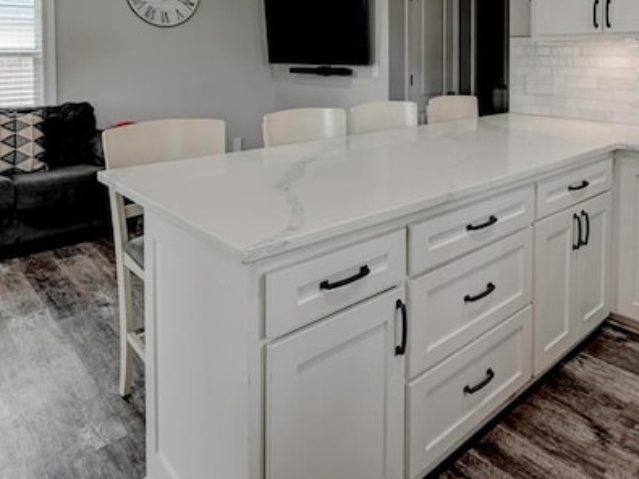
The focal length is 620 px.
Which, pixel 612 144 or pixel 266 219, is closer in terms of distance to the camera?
pixel 266 219

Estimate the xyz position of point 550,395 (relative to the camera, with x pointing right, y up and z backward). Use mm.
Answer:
(924, -621, -2435)

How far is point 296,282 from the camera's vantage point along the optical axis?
1381 millimetres

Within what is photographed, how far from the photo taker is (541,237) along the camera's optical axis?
87.4 inches

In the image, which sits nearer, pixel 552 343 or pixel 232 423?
pixel 232 423

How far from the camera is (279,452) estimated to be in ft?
4.73

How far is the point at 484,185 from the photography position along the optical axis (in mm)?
1831

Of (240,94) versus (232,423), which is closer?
(232,423)

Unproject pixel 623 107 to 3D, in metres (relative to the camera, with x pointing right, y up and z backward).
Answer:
(1.71, 0.74, -3.30)

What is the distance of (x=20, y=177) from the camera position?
4450 millimetres

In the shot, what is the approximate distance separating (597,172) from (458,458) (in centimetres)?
136

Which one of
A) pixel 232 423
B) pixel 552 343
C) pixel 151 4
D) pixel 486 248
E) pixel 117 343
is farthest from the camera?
pixel 151 4

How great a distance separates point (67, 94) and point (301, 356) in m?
4.61

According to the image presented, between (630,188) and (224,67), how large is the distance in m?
4.47

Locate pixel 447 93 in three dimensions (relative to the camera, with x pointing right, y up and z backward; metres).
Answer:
(1.23, 1.40, -5.74)

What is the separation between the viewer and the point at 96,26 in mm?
5330

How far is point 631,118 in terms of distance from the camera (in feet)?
10.7

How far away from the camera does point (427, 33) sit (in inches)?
216

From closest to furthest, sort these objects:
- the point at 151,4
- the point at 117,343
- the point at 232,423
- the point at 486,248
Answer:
the point at 232,423 → the point at 486,248 → the point at 117,343 → the point at 151,4

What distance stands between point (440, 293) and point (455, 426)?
0.47m

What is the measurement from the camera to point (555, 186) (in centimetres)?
228

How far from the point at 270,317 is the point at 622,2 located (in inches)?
100

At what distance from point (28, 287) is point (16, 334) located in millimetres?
714
